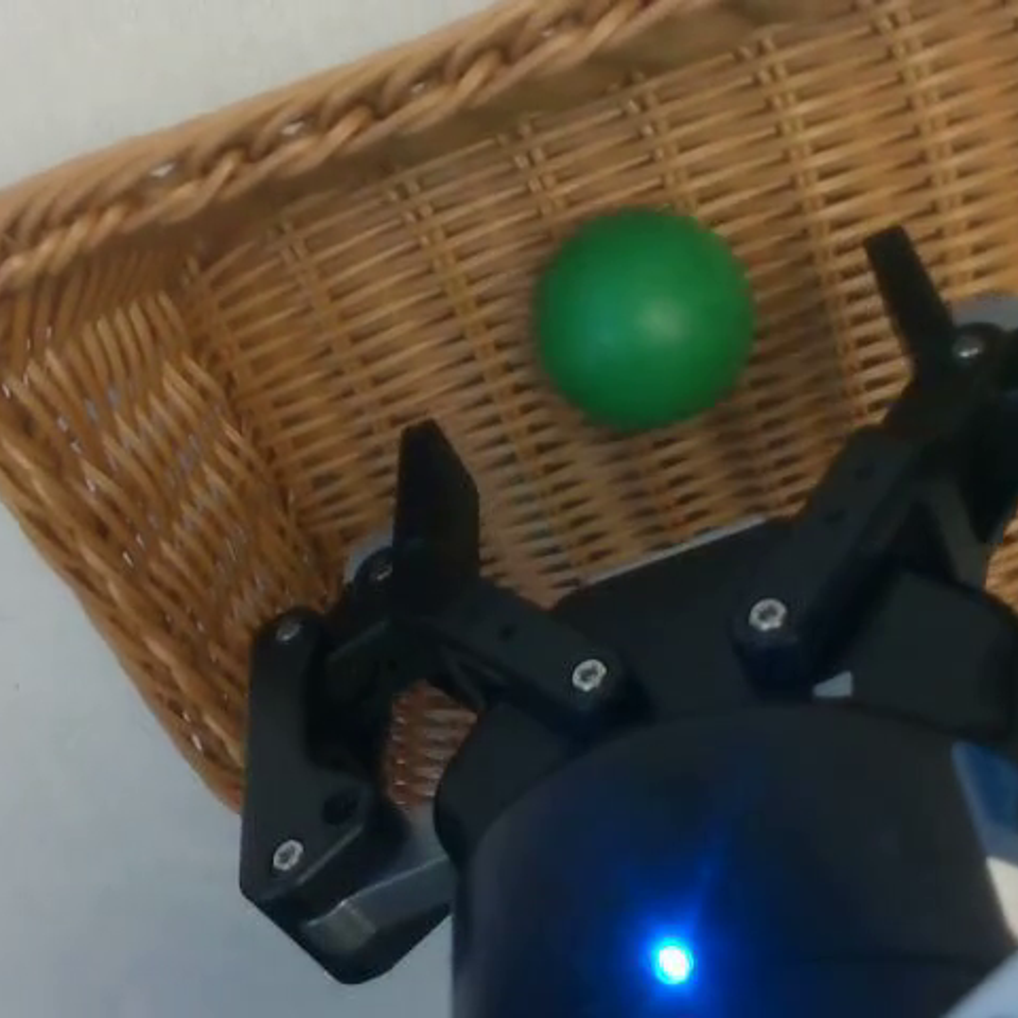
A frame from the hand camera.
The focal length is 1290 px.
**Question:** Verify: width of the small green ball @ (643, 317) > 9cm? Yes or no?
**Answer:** No.

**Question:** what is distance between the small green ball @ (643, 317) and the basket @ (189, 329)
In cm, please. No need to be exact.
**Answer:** 10

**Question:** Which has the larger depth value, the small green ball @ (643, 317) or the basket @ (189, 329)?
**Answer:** basket

